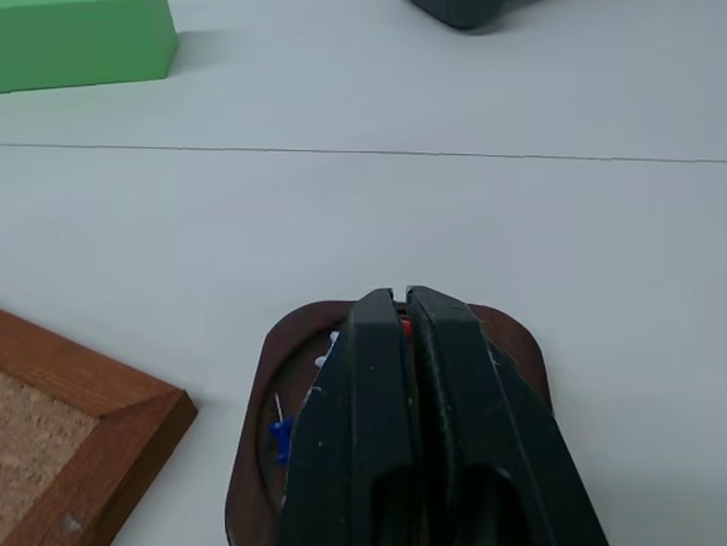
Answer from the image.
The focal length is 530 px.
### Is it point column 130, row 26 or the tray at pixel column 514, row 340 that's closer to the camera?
the tray at pixel column 514, row 340

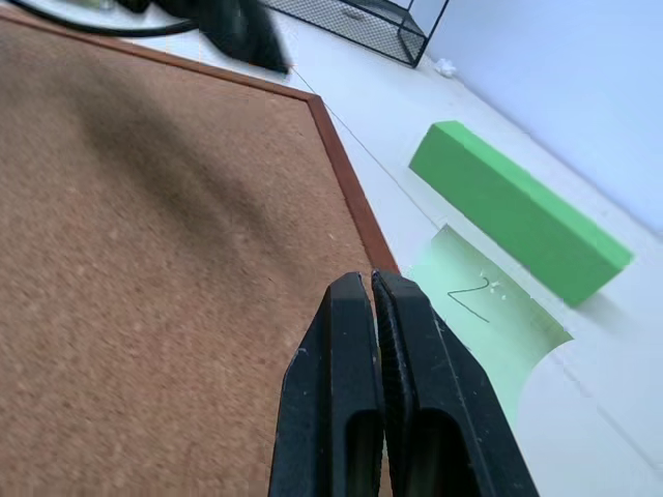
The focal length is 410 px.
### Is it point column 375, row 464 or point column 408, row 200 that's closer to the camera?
point column 375, row 464

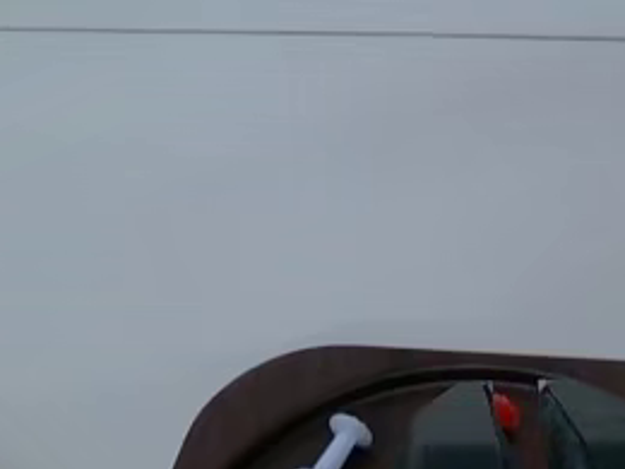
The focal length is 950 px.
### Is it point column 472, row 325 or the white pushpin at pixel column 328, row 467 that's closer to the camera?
the white pushpin at pixel column 328, row 467

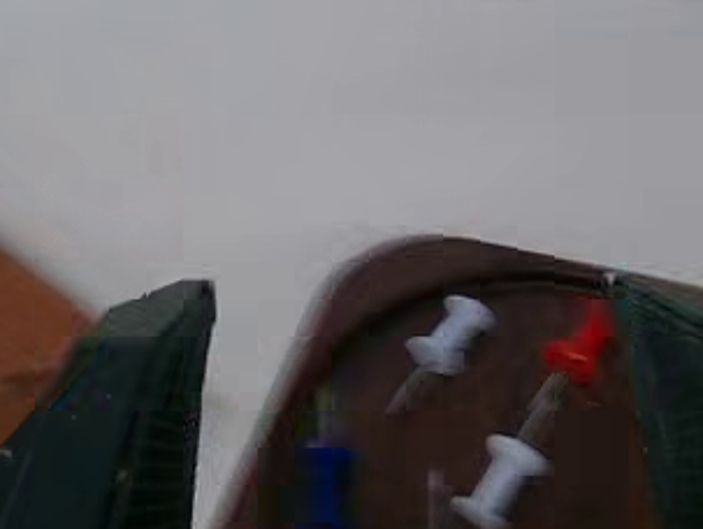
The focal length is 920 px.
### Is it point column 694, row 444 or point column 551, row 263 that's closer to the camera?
point column 694, row 444

